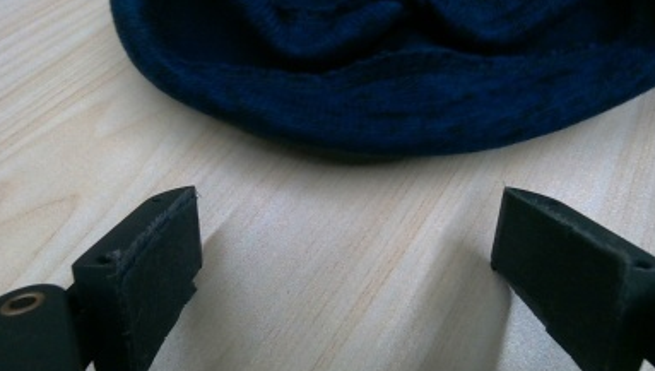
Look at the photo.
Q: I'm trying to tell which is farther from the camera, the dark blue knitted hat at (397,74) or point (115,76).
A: Point (115,76) is farther.
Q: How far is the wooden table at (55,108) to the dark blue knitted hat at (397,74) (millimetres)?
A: Straight line: 120 millimetres.
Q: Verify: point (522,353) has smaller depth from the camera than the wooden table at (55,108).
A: Yes
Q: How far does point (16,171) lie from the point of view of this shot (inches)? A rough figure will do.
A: Its depth is about 5 inches.
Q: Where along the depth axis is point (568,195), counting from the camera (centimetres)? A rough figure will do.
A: Close to 12 centimetres.
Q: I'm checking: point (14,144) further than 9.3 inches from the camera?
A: No
